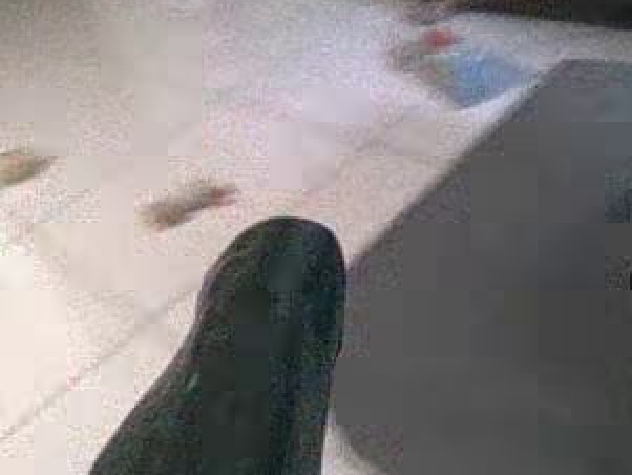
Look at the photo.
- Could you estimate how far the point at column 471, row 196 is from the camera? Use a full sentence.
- The z-distance from the camera to the point at column 471, row 196 is 0.826 m.
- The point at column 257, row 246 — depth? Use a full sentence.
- The point at column 257, row 246 is at a depth of 0.103 m.
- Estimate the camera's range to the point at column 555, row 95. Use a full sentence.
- The photo places the point at column 555, row 95 at a depth of 0.912 m.
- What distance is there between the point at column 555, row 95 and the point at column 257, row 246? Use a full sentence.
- distance from the point at column 555, row 95 to the point at column 257, row 246 is roughly 0.868 m
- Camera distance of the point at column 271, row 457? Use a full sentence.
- Looking through the camera, the point at column 271, row 457 is about 0.067 m away.
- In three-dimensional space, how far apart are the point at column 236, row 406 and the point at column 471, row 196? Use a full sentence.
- The straight-line distance between the point at column 236, row 406 and the point at column 471, row 196 is 0.775 m.
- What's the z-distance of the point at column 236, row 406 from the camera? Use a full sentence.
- The point at column 236, row 406 sits 0.069 m from the camera.
